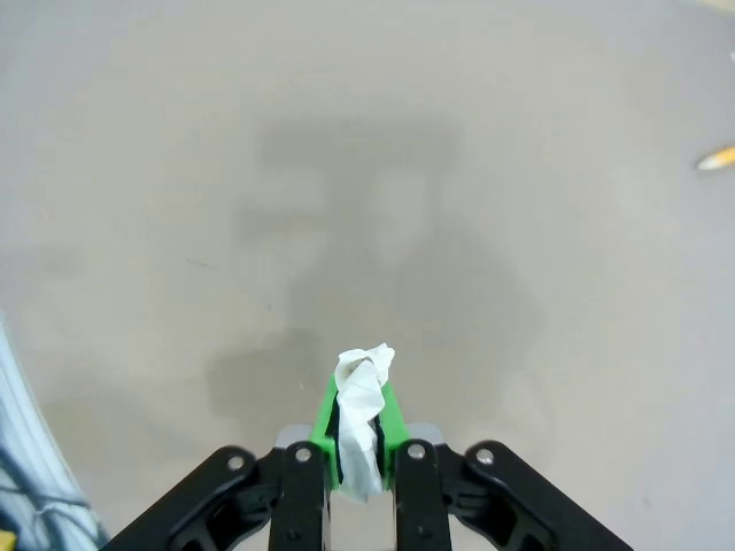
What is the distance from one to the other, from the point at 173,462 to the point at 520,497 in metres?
0.172

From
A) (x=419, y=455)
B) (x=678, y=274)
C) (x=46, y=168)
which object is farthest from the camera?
(x=678, y=274)

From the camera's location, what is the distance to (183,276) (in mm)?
166

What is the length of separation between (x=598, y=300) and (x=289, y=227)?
144 mm

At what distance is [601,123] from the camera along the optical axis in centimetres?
16.0

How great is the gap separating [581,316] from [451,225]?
7.7cm

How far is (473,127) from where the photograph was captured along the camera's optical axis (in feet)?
0.522

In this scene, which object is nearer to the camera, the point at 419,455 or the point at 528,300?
the point at 419,455

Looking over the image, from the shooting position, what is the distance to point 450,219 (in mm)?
166

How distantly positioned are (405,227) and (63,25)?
0.664ft

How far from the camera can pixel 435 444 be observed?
105 mm

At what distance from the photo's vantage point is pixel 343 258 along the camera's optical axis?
6.59 inches

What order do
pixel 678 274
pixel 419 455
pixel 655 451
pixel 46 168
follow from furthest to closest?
pixel 655 451 > pixel 678 274 > pixel 46 168 > pixel 419 455

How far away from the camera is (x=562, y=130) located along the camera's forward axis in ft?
0.526

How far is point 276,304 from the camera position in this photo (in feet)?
0.557

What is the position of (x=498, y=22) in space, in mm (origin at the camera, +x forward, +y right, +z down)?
(150, 57, -115)

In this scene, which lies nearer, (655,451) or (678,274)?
(678,274)

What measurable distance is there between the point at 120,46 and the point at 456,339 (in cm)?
20.4

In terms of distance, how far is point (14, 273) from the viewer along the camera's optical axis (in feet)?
0.527

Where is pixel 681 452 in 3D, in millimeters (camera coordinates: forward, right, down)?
(199, 203, 108)

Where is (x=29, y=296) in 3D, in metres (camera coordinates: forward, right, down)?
(0.163, -0.174, 0.006)

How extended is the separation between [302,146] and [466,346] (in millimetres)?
108

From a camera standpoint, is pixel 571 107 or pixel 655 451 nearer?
pixel 571 107
